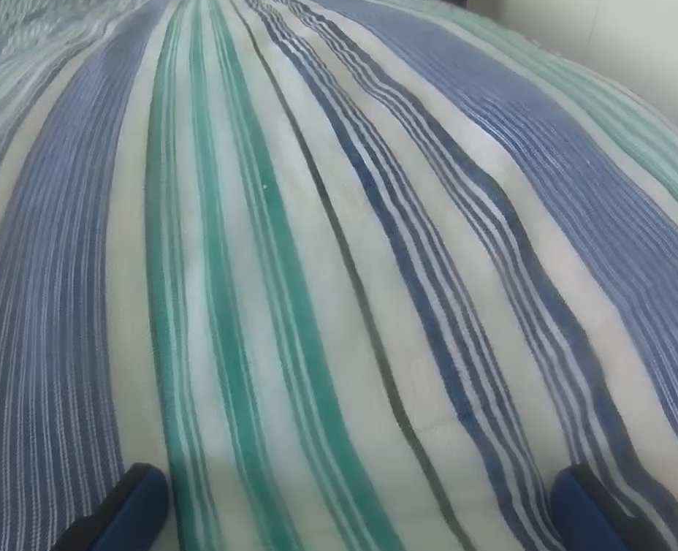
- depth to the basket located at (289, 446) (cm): Can't see any basket.
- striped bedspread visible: Yes.
